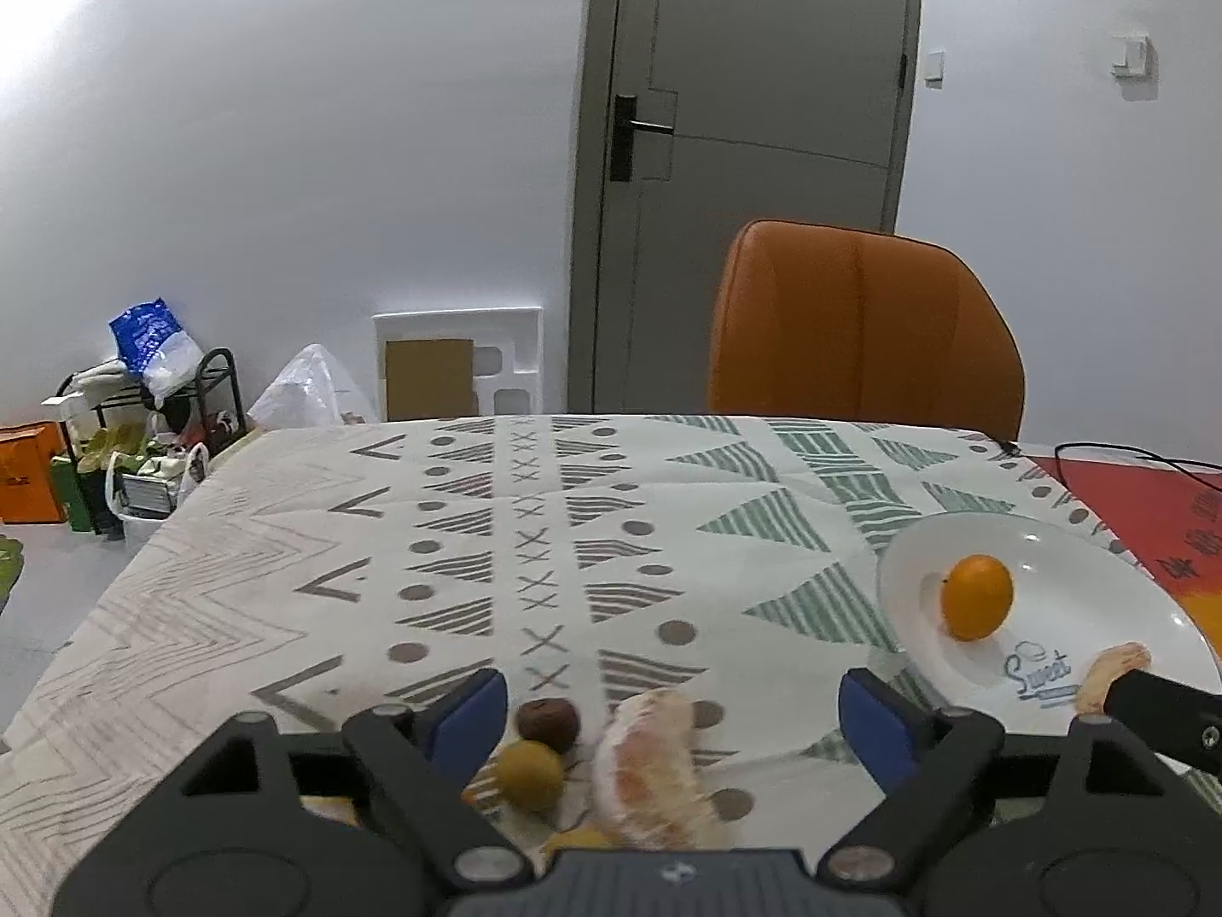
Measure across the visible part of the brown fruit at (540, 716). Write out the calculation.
Real size: about 2.5 cm
Edge pixels: (518, 708), (579, 732)
Size in pixels = sqrt((579 - 518)^2 + (732 - 708)^2) = 66 px
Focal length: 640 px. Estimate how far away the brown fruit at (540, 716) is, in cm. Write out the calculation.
Depth = focal length * real size / size in pixels = 640 * 2.5 / 66 = 24.2 cm
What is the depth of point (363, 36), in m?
1.09
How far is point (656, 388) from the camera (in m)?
1.74
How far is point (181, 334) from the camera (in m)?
1.32
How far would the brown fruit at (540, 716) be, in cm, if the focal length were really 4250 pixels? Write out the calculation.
Depth = focal length * real size / size in pixels = 4250 * 2.5 / 66 = 161.0 cm
